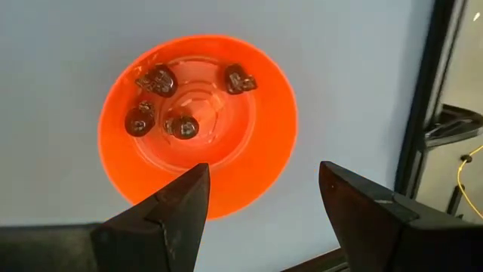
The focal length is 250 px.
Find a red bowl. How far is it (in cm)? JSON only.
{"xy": [249, 151], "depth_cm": 19.8}
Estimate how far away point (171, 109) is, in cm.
17.1
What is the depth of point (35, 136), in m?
0.151
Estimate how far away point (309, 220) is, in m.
0.266
